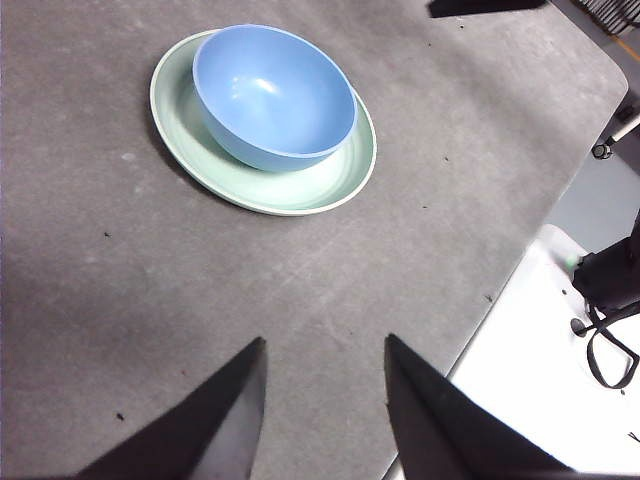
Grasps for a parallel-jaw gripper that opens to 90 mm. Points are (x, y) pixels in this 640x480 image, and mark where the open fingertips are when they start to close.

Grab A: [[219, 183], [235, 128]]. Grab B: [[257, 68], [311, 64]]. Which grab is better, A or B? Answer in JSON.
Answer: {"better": "A", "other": "slips"}

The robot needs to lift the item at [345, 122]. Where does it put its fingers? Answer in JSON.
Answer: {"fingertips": [[271, 117], [350, 154]]}

